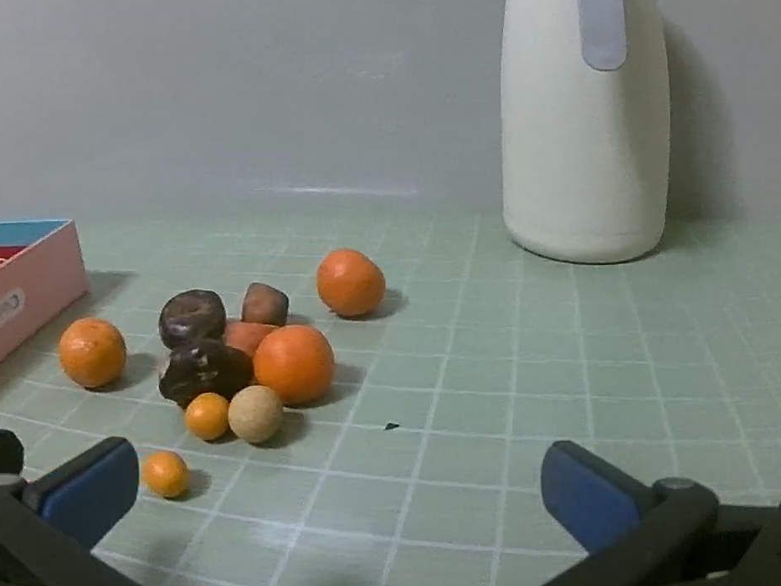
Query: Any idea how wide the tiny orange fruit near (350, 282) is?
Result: ~4.2 cm
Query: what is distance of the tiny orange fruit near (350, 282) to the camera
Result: ~36.0 cm
